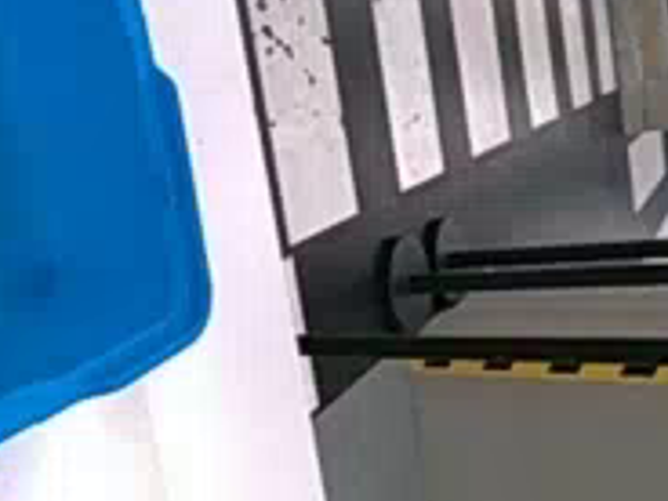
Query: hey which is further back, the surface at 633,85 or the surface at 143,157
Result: the surface at 633,85
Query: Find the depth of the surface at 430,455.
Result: I'd estimate 262.3cm.
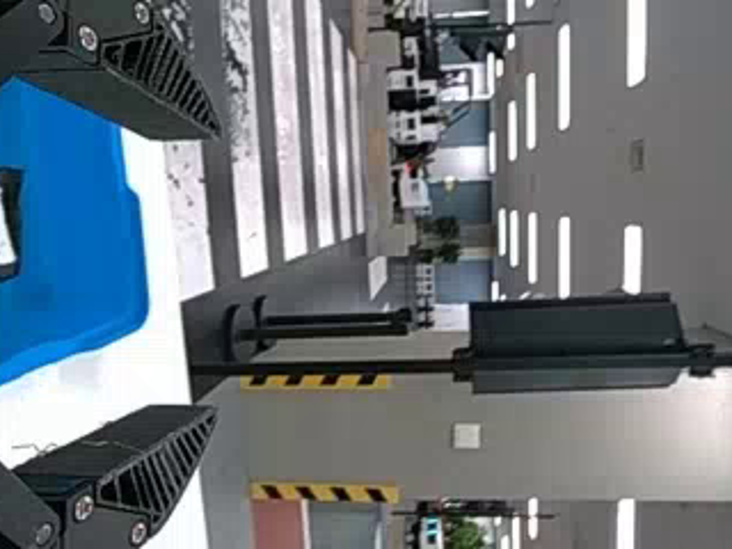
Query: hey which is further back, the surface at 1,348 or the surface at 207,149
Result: the surface at 207,149
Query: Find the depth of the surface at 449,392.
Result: I'd estimate 244.7cm.
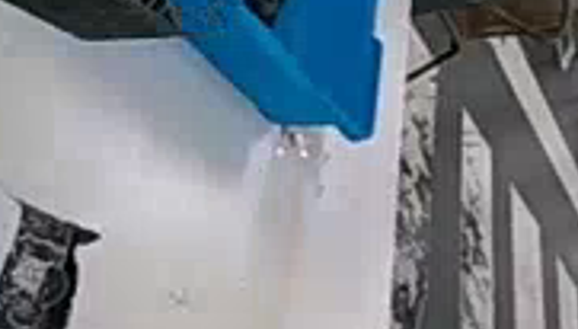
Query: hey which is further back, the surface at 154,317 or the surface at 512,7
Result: the surface at 512,7
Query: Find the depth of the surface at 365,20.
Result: I'd estimate 61.3cm.
